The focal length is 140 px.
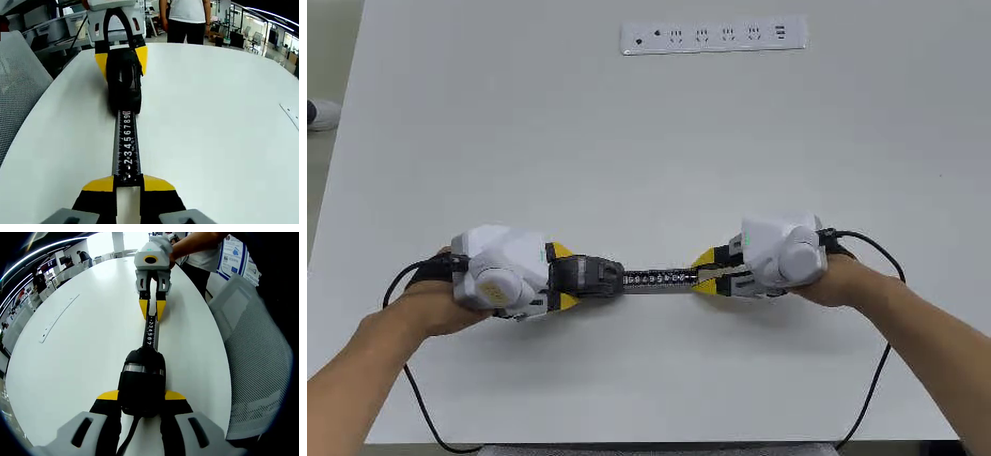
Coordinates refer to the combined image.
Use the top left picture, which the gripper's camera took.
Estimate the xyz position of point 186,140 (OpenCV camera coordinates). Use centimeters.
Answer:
(4.9, 3.7, 17.9)

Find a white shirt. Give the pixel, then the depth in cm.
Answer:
(184, 0), 89.8 cm

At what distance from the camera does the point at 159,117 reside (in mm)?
209

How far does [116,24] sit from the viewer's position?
98.6cm

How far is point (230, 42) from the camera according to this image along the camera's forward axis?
3.734m

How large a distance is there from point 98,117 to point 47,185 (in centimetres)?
12.6

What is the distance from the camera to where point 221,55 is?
481mm

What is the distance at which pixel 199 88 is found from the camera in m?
0.276

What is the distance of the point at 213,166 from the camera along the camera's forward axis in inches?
5.88

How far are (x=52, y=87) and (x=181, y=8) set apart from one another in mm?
1197

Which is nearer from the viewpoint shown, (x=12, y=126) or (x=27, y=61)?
(x=12, y=126)

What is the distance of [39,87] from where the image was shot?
270 millimetres

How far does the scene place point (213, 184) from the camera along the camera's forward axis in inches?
5.15

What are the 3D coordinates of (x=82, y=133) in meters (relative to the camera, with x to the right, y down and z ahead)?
(-0.093, 0.030, 0.180)

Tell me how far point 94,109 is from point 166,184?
0.575 ft

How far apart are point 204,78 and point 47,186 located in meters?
0.356

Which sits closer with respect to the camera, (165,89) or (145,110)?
(145,110)

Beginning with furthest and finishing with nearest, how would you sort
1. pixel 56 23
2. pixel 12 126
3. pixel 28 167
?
pixel 56 23 > pixel 12 126 > pixel 28 167
